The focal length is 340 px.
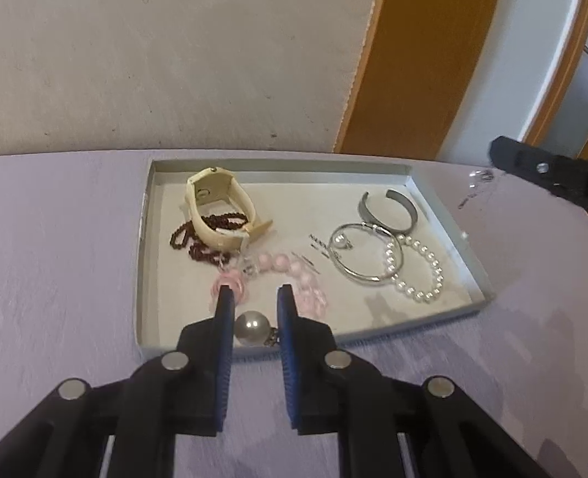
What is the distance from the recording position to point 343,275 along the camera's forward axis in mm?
288

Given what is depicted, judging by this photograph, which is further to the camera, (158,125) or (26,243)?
(158,125)

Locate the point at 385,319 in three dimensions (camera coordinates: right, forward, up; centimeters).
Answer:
(7.6, 26.5, -6.6)

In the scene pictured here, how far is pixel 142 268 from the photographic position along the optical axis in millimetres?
230

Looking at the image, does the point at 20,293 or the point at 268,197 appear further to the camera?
the point at 268,197

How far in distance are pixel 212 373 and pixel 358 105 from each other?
0.367 m

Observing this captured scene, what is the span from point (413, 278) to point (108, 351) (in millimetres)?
261

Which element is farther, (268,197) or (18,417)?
(268,197)

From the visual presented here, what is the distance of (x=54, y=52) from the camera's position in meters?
0.246

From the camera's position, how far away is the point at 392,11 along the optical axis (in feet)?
0.950

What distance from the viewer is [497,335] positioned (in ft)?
0.907

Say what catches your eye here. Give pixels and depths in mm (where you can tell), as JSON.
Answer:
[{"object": "shallow grey cardboard tray", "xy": [142, 295], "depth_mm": 219}, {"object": "large round grey pearl earring", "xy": [252, 328], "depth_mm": 117}, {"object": "pink bead bracelet", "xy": [285, 278]}, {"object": "dark red bead strand", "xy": [181, 232]}, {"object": "white pearl bracelet", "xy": [417, 273]}, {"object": "silver hoop bangle", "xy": [362, 259]}]

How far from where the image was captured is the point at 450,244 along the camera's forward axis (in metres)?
0.332

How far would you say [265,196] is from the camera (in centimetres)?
33.3

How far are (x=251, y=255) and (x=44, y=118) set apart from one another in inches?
11.59

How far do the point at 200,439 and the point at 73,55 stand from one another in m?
0.366

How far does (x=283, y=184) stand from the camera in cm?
35.0

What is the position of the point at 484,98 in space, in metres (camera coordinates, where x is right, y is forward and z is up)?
(0.291, 0.414, 0.199)
